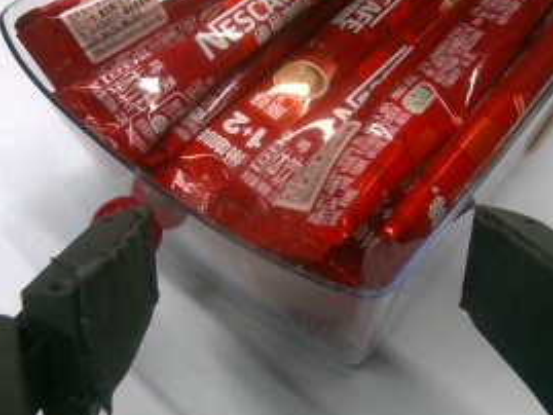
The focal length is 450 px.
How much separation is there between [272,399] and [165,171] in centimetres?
6.6

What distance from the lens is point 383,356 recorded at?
0.125 m

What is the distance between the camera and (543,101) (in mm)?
103

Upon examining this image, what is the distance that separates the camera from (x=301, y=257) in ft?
0.275

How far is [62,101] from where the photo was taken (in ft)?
0.356

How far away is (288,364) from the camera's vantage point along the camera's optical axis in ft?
0.400

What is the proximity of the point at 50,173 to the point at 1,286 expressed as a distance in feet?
0.151

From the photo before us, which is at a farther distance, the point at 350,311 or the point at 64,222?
the point at 64,222

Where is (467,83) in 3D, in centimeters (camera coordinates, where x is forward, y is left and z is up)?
(10.8, -4.6, 3.0)

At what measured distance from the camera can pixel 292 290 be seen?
0.096 metres

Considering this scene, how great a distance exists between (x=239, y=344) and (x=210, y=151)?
54mm

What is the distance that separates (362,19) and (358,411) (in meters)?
0.112

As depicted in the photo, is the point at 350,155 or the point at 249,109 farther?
the point at 249,109

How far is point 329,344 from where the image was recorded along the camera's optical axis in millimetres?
112

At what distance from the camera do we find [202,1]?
4.82 inches

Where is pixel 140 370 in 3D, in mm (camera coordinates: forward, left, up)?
(119, 36, -44)

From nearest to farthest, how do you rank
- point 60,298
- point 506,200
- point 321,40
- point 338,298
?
1. point 60,298
2. point 338,298
3. point 321,40
4. point 506,200

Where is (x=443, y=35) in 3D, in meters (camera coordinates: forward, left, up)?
(0.114, -0.043, 0.044)

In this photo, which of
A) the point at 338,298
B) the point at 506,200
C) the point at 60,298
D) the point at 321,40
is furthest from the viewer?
the point at 506,200

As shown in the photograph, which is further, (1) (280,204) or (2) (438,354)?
(2) (438,354)

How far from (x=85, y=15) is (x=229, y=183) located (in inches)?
2.20

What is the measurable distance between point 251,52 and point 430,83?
0.049 meters

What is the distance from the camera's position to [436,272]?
5.57 inches
